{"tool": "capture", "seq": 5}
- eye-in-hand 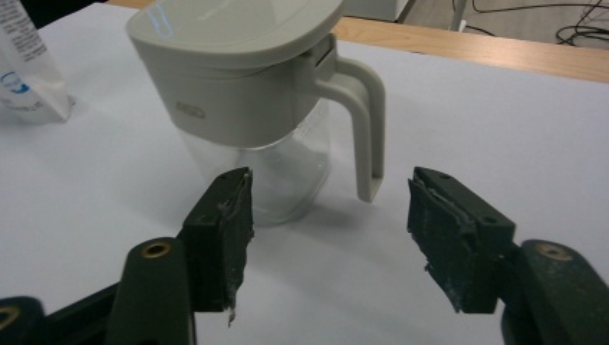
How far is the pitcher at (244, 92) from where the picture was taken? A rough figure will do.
The pitcher at (244, 92) sits about 121 millimetres away.

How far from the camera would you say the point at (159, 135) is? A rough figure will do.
It's 259 millimetres away.

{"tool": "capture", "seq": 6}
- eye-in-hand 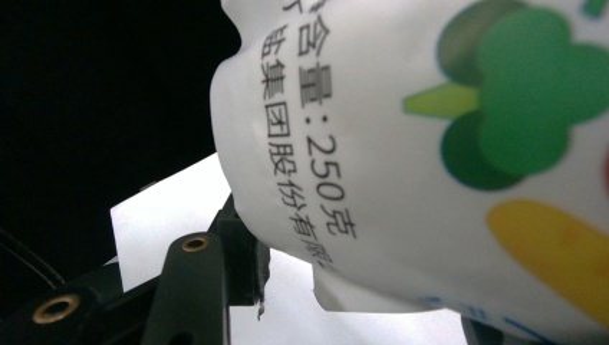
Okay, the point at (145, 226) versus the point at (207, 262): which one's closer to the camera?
The point at (207, 262) sits closer.

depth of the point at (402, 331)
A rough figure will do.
Approximately 151 millimetres.

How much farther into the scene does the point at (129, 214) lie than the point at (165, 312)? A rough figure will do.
Depth difference is 260 millimetres.

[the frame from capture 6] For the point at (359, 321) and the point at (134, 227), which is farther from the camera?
The point at (134, 227) is deeper.

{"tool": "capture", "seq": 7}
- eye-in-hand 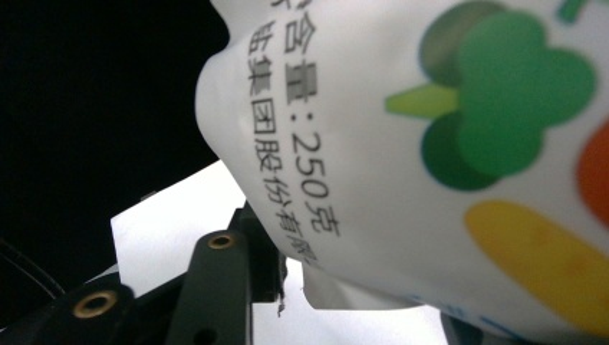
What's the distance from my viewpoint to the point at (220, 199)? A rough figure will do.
314 millimetres, roughly.

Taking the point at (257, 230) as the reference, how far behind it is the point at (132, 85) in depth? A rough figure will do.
Around 440 millimetres, I think.

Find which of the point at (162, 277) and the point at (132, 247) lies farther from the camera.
Probably the point at (132, 247).

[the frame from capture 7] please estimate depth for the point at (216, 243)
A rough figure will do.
Around 81 millimetres.

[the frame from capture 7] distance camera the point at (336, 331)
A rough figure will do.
Maybe 166 millimetres.

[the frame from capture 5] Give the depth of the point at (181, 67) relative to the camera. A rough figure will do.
Roughly 118 millimetres.

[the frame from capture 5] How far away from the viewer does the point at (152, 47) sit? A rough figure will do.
Maybe 118 millimetres.

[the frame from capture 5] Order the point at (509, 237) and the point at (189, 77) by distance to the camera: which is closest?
The point at (509, 237) is closest.

